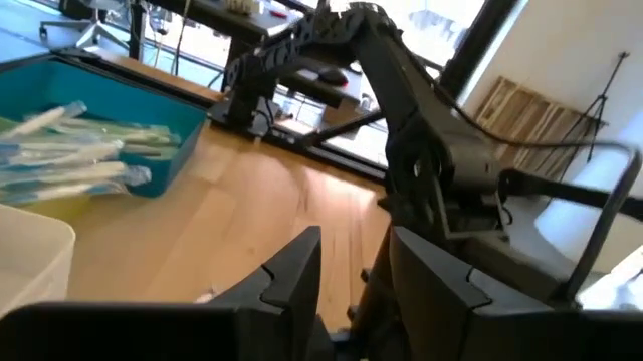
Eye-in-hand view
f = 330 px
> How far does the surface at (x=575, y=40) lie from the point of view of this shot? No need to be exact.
290 centimeters.
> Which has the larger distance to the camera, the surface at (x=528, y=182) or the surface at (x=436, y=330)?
The surface at (x=528, y=182).
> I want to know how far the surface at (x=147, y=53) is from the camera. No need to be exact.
217 centimeters.
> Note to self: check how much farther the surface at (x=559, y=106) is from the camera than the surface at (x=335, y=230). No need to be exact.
260 centimeters.
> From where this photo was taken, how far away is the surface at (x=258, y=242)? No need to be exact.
46 centimeters.
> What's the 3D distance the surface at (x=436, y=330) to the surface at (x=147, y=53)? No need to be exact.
259 centimeters.
